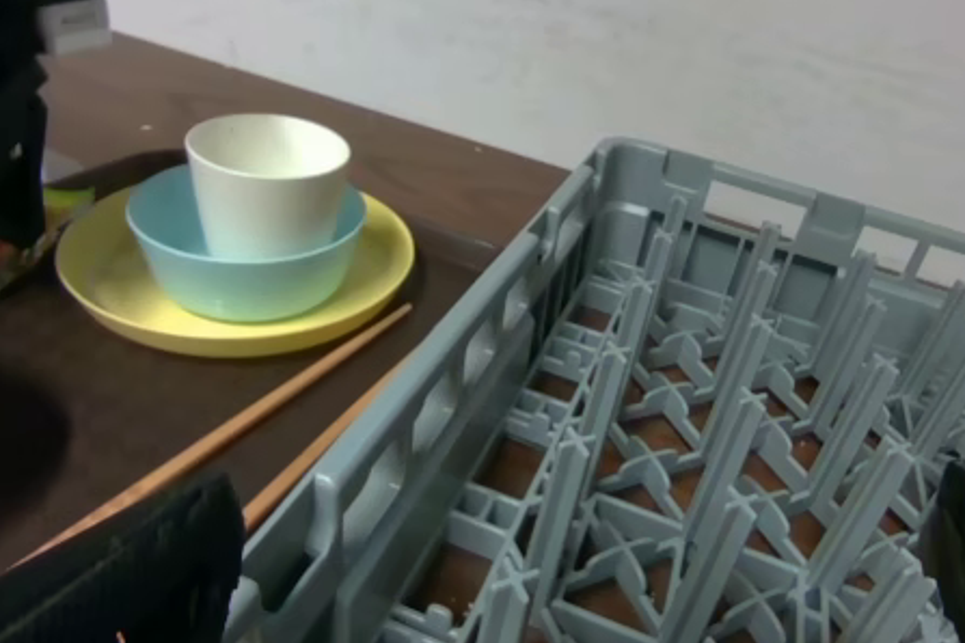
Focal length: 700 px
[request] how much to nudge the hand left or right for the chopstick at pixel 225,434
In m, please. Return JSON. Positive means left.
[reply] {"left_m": 0.149}
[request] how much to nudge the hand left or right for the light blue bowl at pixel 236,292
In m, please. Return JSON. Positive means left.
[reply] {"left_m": 0.167}
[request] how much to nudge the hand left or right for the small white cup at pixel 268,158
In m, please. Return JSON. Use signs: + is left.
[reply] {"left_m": 0.162}
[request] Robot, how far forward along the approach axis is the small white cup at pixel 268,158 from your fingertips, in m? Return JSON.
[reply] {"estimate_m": 0.287}
